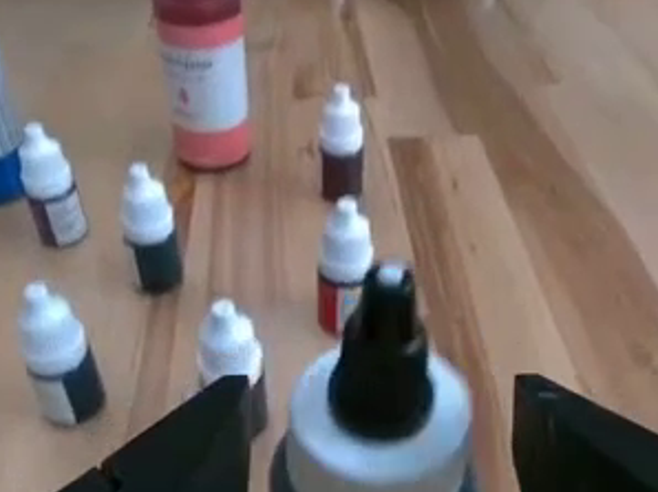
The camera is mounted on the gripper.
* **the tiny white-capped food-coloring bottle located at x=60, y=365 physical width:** 2 centimeters
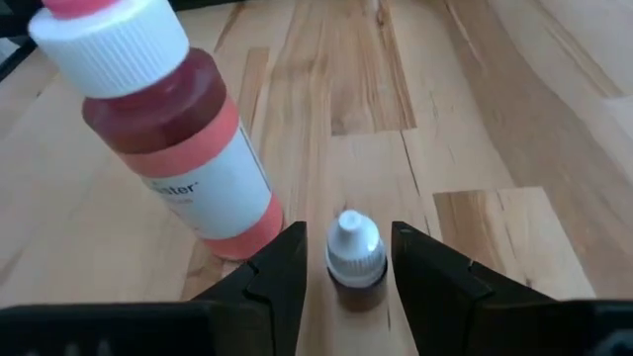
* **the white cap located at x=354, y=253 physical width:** 2 centimeters
